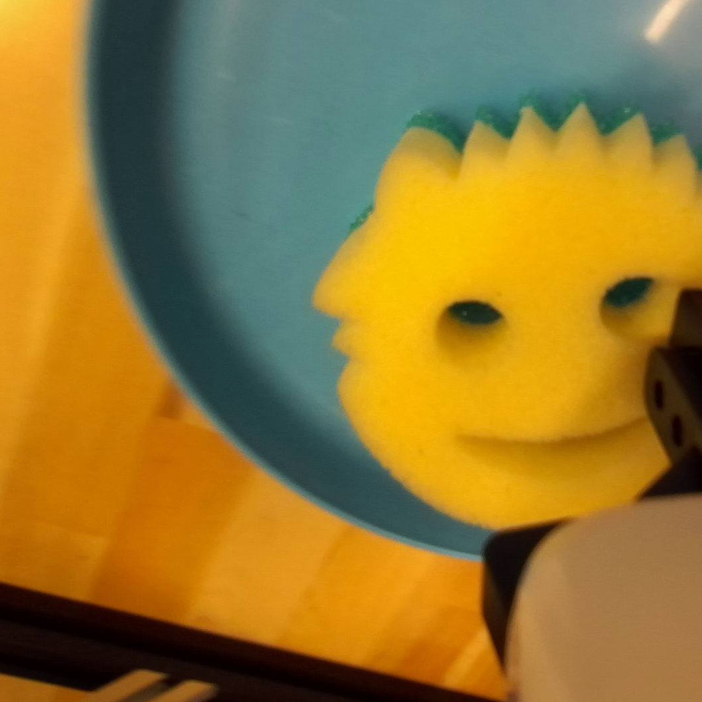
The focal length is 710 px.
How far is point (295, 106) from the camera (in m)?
0.17
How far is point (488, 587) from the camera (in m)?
0.10
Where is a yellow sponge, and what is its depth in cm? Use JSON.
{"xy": [509, 272], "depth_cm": 14.8}
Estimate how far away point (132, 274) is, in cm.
16.6
